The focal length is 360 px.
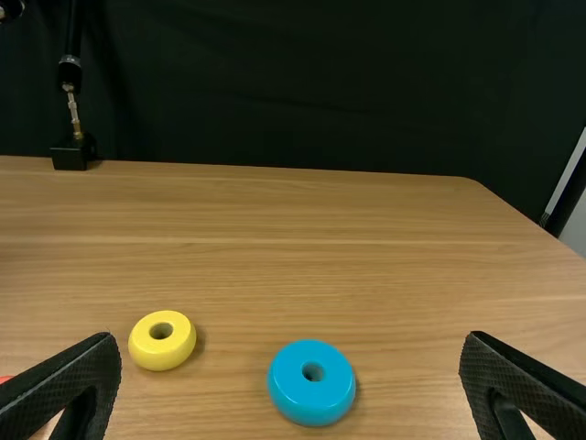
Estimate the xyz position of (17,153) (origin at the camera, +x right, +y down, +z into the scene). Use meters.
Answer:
(-0.483, -0.122, 0.629)

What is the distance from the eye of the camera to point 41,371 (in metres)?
0.070

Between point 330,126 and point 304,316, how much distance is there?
17.77 inches

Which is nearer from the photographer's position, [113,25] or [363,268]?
[363,268]

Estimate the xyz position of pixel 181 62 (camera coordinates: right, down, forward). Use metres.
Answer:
(-0.181, -0.272, 0.605)

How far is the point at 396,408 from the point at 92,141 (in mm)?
581

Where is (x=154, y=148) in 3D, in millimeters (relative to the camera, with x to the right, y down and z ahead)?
(-250, -139, 668)

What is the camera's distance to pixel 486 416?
0.082 m

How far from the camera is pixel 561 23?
630 millimetres

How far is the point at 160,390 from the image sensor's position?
24.8 cm

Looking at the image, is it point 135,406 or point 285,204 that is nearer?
point 135,406

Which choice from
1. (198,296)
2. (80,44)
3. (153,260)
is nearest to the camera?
(198,296)

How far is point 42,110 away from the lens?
1.981 ft

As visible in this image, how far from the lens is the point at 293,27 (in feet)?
1.960

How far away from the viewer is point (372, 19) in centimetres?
60.2

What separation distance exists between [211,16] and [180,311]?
49.4 centimetres

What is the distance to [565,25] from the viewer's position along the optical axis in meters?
0.632

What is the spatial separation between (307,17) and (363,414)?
59.0 centimetres

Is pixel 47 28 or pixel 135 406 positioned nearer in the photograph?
pixel 135 406

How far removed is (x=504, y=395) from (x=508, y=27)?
0.755m

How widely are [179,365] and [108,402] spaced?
0.625ft

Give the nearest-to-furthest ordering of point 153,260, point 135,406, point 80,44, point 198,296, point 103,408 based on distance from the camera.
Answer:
point 103,408
point 135,406
point 198,296
point 153,260
point 80,44

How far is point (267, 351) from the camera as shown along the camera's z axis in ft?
0.940
